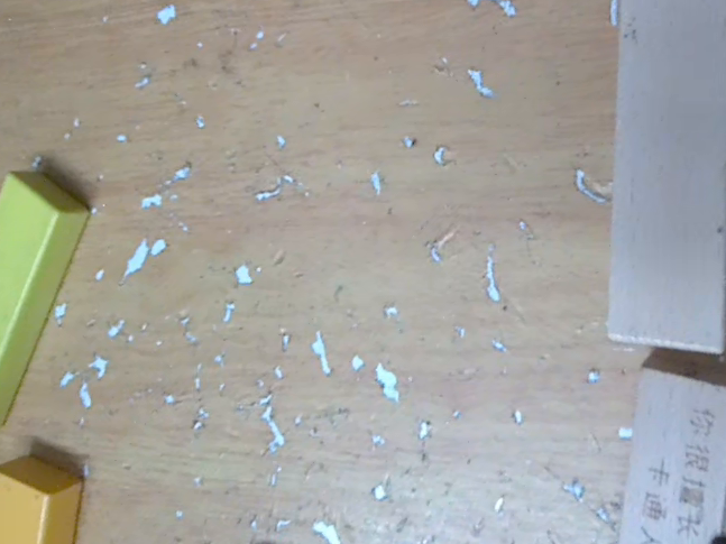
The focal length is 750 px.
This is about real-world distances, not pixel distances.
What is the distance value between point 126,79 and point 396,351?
0.14 m

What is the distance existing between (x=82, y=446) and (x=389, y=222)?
14.5cm

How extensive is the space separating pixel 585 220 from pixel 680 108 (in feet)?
0.13

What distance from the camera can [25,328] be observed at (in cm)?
29.9

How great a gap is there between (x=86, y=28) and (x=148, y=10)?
0.03m

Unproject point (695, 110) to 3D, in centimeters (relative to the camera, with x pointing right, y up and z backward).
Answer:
(8.3, 3.7, -17.5)

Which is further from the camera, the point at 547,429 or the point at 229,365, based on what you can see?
the point at 229,365

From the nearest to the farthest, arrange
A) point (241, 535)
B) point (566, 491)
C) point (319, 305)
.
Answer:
1. point (566, 491)
2. point (319, 305)
3. point (241, 535)

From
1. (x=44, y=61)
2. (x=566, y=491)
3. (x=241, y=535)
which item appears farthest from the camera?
(x=44, y=61)

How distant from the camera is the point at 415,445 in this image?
235 mm

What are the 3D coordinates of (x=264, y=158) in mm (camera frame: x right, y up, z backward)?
(-31, 36, -254)

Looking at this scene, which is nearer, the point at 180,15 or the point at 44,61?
the point at 180,15

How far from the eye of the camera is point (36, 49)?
299mm

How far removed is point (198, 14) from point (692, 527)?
21.2 cm

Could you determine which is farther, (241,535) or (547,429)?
(241,535)

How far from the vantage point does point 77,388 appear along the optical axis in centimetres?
29.9

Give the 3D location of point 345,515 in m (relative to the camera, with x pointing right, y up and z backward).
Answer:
(-0.003, -0.068, -0.249)

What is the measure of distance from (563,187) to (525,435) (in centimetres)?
6.6

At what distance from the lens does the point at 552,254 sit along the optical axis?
0.688 feet

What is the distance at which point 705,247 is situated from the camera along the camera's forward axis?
0.579 ft

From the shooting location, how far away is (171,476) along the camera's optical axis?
0.921 ft

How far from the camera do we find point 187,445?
0.907 ft

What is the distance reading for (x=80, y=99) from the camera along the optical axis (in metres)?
0.29
